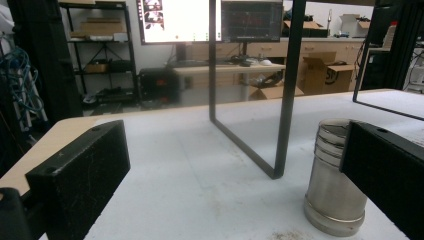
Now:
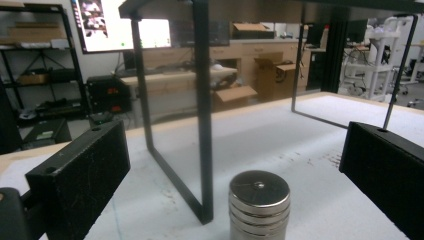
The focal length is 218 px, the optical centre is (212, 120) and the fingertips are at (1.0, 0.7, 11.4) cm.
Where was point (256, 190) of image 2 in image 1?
[347, 129]
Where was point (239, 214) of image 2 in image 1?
[329, 148]
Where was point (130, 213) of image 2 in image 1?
[202, 164]
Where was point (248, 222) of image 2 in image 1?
[337, 155]
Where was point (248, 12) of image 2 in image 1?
out of view
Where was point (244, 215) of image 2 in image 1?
[334, 148]
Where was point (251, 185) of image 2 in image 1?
[342, 126]
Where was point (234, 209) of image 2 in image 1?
[324, 144]
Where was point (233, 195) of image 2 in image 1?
[326, 131]
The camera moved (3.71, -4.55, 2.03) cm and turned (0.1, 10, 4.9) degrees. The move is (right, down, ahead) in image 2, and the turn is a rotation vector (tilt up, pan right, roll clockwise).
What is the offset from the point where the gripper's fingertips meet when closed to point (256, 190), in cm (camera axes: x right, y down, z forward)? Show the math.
Same point in image 1: (347, 129)
Lens distortion: small
Corrected for the turn = (347, 129) rotated by (-0.1, -10, -4.9) degrees = (299, 120)
Shift in y = 120 - 190 = -70 px
Pixels from centre = 120 - 120 = 0 px
Depth = (focal length * move down - pixels from centre * move ahead) / shift = (218 * (-4.55) - 0 * 2.03) / (-70) = (-991.9 - 0) / (-70) = -991.9 / (-70) = 14.2 cm
Right of the camera = (x - centre x) * depth / focal length = (256 - 212) * 14.2 / 218 = 2.9 cm
Down from the camera = (y - centre y) * depth / focal length = (190 - 120) * 14.2 / 218 = 4.6 cm
Offset = (right, down, depth) - fingertips = (2.9, 4.6, 14.2) - (1.0, 0.7, 11.4) = (1.9, 3.9, 2.8) cm
Between the fingers? no
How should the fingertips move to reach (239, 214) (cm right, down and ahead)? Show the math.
Same point in image 1: (329, 148)
Lens distortion: small
Corrected for the turn = (329, 148) rotated by (-0.1, -10, -4.9) degrees = (286, 139)
Shift in y = 139 - 214 = -75 px
Pixels from centre = 139 - 120 = 19 px
Depth = (focal length * move down - pixels from centre * move ahead) / shift = (218 * (-4.55) - 19 * 2.03) / (-75) = (-991.9 - 38.57) / (-75) = -1030.47 / (-75) = 13.7 cm
Right of the camera = (x - centre x) * depth / focal length = (239 - 212) * 13.7 / 218 = 1.7 cm
Down from the camera = (y - centre y) * depth / focal length = (214 - 120) * 13.7 / 218 = 5.9 cm
Offset = (right, down, depth) - fingertips = (1.7, 5.9, 13.7) - (1.0, 0.7, 11.4) = (0.7, 5.2, 2.3) cm
Between the fingers? no
